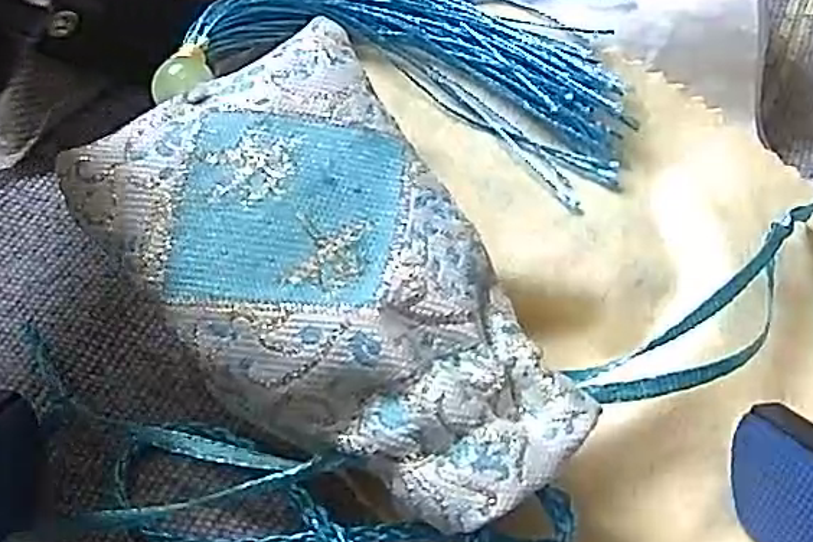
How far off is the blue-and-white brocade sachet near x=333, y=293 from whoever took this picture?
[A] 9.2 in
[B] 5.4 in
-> [B] 5.4 in
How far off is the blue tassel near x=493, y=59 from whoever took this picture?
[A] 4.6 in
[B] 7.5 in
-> [B] 7.5 in
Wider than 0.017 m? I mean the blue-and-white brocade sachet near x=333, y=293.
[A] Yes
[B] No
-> [A] Yes
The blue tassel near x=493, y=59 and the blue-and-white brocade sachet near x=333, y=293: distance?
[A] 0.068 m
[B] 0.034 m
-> [A] 0.068 m
